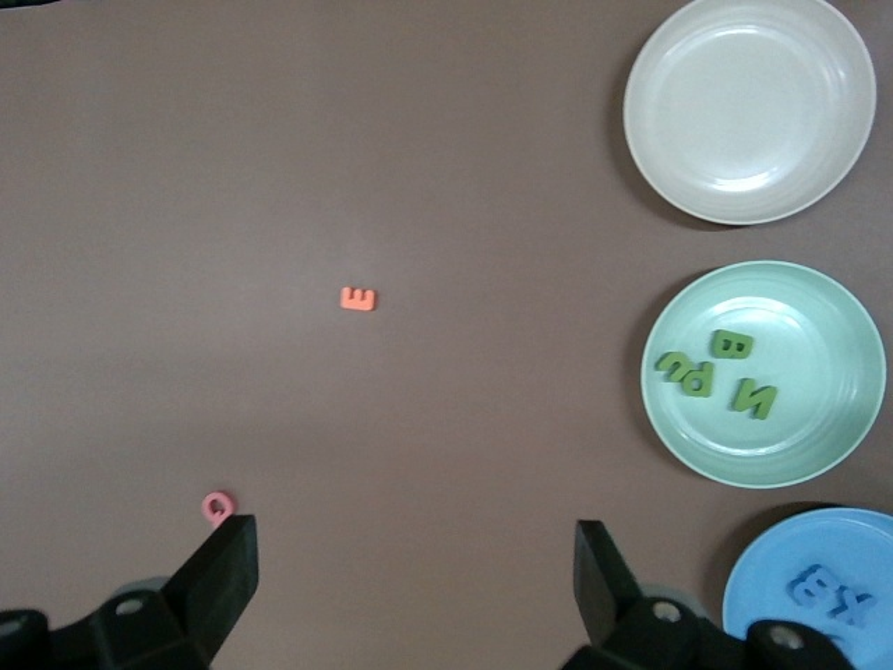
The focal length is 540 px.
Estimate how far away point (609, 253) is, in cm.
49.9
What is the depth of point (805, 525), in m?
0.476
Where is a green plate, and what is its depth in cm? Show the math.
Location: (816, 349)
Edge pixels: (763, 261), (763, 487)
Size in the image = 487 - 261 = 226 px
Real size ~ 19.8 cm
Depth = focal length * real size / size in the image = 540 * 19.8 / 226 = 47.3 cm
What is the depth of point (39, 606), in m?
0.611
